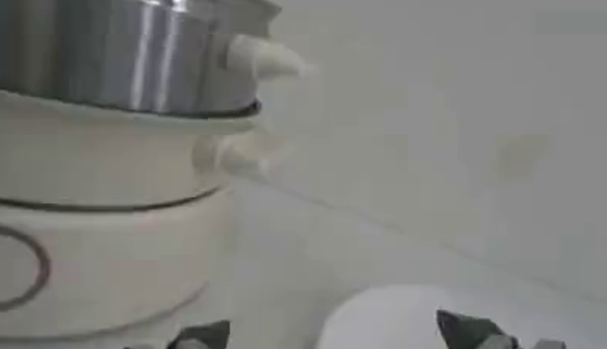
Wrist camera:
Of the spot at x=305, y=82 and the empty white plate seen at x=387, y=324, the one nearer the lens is the empty white plate seen at x=387, y=324.
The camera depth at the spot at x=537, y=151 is 24 in.
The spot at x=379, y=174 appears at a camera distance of 26 in.
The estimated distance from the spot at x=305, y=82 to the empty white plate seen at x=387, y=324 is 14 in.
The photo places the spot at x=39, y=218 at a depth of 10 in.
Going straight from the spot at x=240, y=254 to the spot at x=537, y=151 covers 15 in.
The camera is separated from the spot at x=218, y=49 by 12 in.
